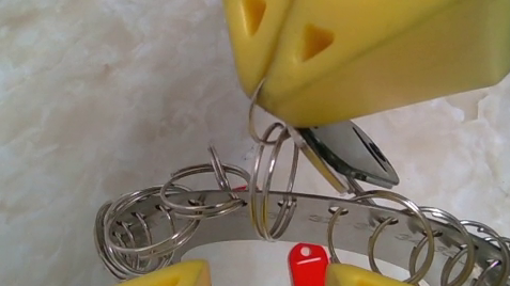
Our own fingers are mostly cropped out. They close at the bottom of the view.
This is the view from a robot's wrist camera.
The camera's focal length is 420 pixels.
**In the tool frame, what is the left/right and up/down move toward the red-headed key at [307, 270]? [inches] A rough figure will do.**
1 right / 4 down

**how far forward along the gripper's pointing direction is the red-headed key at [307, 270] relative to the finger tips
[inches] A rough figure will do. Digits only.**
4

